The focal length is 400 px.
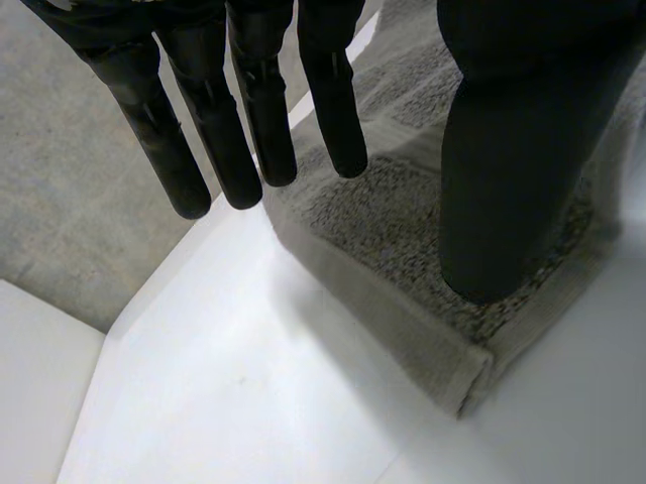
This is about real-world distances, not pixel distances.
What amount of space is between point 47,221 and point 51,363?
0.201 m

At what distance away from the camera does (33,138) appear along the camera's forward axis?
0.509 m

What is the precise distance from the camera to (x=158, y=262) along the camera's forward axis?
60.1 centimetres

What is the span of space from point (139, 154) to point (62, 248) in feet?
0.564

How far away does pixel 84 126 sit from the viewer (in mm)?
524

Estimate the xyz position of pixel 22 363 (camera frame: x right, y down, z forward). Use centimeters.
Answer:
(-32.7, 12.9, 42.6)

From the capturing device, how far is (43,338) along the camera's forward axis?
48.3cm

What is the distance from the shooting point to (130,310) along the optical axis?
55.3cm

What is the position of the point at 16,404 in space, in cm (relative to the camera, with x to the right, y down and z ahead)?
(-29.6, 15.4, 37.9)

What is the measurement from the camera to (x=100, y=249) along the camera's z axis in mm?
571

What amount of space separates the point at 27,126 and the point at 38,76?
0.213 feet

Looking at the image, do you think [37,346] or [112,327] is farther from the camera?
[112,327]

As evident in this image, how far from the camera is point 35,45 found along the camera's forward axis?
486mm

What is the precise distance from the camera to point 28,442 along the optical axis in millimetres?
354

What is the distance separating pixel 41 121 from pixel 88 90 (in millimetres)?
71

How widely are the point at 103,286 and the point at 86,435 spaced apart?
10.95 inches

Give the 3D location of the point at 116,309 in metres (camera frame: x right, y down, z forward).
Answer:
(-0.315, 0.097, 0.598)

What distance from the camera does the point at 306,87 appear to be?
1.988 ft

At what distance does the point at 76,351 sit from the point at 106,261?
0.135 metres
